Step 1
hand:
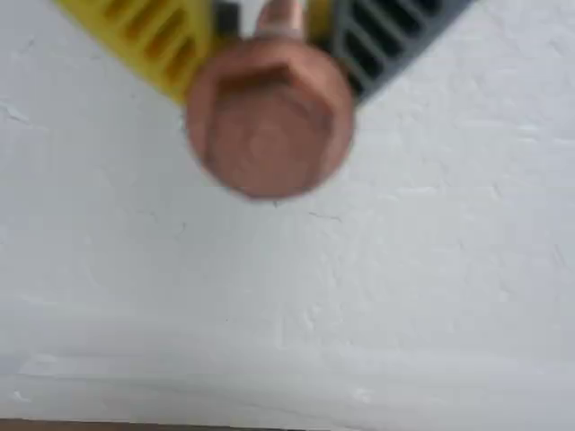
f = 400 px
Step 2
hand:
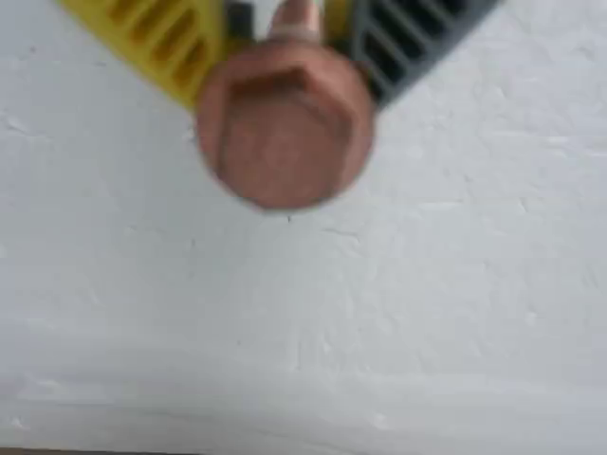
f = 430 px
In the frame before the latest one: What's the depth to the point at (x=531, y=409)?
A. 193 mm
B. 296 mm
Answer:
A.
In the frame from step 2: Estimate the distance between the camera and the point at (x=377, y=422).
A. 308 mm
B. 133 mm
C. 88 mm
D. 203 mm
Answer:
D.
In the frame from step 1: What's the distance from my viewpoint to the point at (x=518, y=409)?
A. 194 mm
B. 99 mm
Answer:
A.
